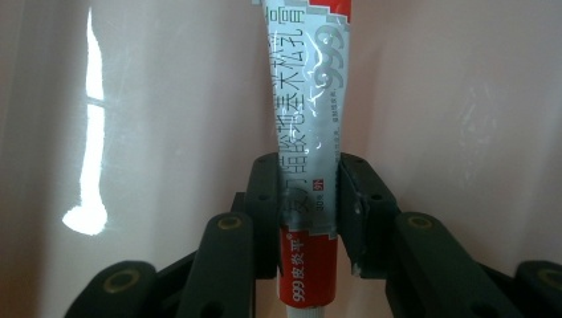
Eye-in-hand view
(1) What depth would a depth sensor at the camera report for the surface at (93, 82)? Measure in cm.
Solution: Estimated at 13.1 centimeters.
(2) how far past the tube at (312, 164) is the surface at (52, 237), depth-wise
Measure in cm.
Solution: That's about 4.3 centimeters.
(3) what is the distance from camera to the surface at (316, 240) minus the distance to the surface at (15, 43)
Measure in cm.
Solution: Just about -2.3 centimeters.
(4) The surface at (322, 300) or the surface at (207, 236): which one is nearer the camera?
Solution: It looks like the surface at (207, 236) is nearer.
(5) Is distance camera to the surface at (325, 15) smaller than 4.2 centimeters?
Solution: no
